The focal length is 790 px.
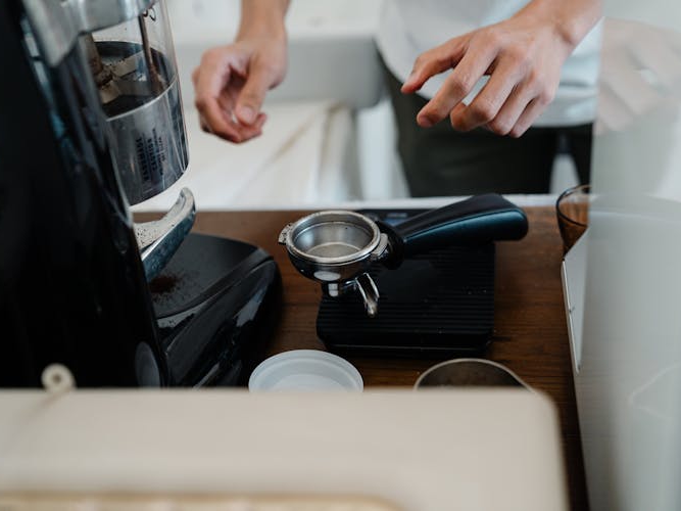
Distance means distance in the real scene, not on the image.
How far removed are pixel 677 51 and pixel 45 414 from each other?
266 mm

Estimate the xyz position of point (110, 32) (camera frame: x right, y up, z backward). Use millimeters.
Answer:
(-177, 172, -611)

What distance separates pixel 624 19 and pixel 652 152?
101 millimetres

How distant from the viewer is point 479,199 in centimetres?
68

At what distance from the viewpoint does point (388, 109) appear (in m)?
2.05

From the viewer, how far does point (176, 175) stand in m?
0.57

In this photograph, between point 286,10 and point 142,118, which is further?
point 286,10

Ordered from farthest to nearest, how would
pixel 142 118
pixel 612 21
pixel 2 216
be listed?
pixel 142 118
pixel 612 21
pixel 2 216

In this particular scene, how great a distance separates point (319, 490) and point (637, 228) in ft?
0.63

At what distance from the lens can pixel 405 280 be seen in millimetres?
643

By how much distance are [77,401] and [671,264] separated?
8.8 inches

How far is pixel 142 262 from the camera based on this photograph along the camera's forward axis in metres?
0.48

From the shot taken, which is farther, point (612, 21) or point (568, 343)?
point (568, 343)

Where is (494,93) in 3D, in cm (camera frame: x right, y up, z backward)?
(13, 14, -67)

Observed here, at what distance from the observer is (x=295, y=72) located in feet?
5.53

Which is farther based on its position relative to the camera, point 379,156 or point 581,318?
point 379,156

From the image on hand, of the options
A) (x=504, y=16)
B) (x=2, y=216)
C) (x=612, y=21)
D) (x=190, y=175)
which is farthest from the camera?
(x=190, y=175)

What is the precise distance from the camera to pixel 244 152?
1.41 meters

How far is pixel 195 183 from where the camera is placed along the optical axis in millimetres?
1267

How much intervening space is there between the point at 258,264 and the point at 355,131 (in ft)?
3.83

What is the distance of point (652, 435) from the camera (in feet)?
1.07

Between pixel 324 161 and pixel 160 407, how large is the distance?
123 cm

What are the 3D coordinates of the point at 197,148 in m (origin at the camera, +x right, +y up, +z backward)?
(-0.26, 0.20, -1.45)
